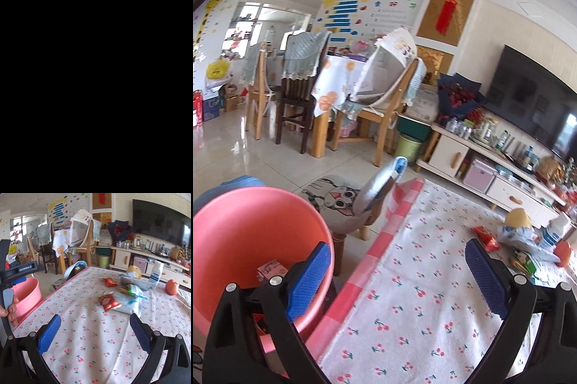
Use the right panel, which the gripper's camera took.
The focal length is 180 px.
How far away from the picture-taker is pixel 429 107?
4.615ft

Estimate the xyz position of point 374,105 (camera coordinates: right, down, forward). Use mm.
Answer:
(-88, -628, 1210)

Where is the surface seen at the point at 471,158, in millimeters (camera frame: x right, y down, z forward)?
(701, -283, 1354)

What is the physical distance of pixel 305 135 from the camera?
126.6 cm

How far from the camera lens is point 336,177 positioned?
2.375 ft

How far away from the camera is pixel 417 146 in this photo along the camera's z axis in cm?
151.6

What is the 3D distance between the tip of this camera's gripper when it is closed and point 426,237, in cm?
19.8

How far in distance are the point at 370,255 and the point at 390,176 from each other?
26.9 cm

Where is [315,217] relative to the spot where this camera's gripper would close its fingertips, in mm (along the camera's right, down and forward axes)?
(-98, -4, 88)

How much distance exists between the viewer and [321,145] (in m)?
1.29

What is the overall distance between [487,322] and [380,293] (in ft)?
0.56

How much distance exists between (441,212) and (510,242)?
0.572ft

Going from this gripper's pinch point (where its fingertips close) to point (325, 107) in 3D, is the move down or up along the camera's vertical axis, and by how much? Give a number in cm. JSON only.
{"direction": "up", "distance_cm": 60.8}

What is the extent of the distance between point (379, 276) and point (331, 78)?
1190 mm

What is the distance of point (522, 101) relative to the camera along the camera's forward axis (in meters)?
1.10

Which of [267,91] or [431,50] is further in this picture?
[431,50]

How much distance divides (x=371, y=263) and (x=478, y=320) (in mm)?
184

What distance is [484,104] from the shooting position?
1.28m

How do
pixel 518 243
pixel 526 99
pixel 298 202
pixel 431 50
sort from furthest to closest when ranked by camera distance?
pixel 431 50 > pixel 526 99 > pixel 518 243 > pixel 298 202

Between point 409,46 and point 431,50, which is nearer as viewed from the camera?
point 409,46

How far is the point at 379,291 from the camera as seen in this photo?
0.677 feet

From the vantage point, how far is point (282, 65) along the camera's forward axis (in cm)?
96.0

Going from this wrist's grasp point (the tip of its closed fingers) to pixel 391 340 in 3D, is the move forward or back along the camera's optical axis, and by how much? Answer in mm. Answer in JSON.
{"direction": "forward", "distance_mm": 24}

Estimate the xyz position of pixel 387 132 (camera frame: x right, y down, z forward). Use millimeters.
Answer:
(24, -558, 1641)

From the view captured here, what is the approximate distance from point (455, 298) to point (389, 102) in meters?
1.27

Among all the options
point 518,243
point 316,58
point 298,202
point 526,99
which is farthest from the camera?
point 526,99
